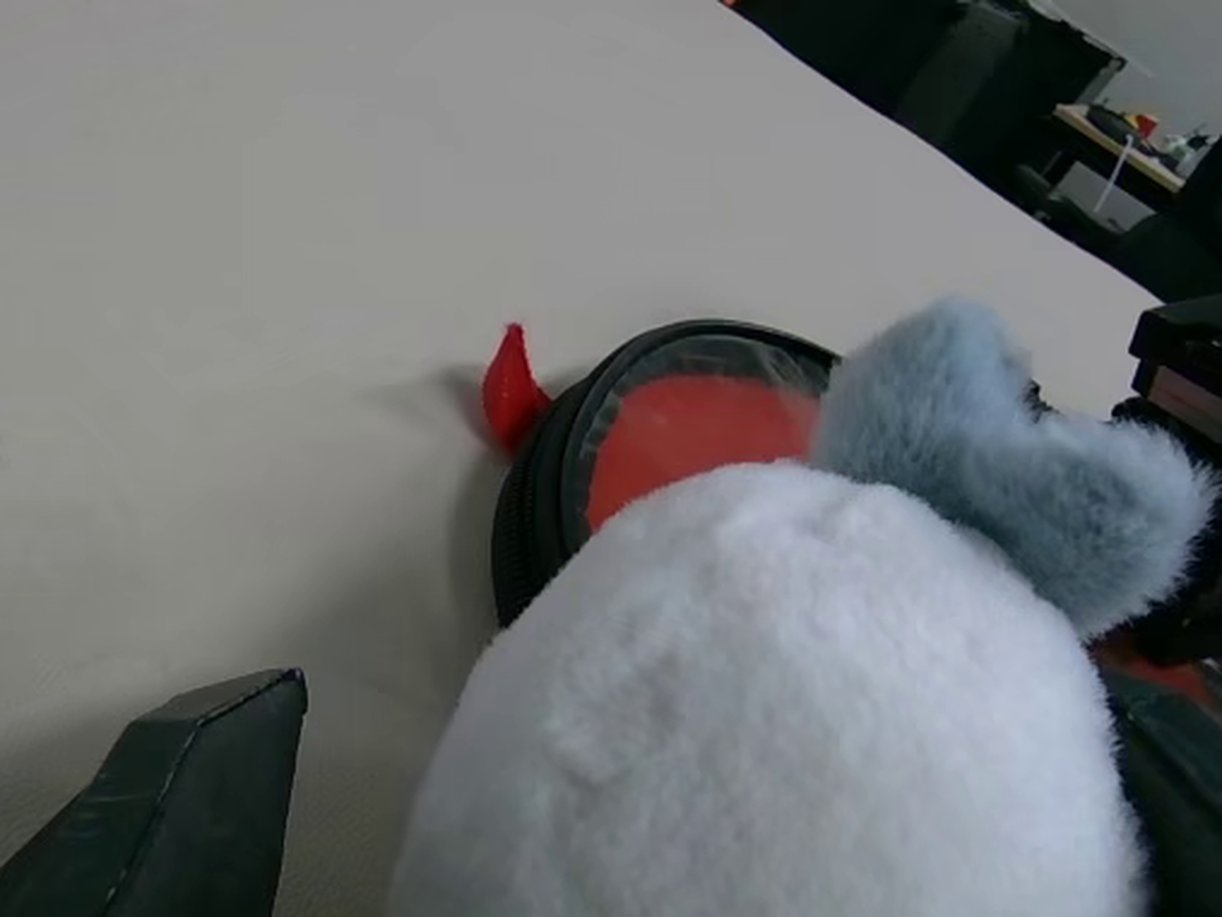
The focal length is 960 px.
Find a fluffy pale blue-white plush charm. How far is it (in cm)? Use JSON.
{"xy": [775, 795], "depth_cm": 6.4}
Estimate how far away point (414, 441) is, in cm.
16.7
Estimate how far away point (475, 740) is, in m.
0.073
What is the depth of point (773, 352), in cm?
21.2
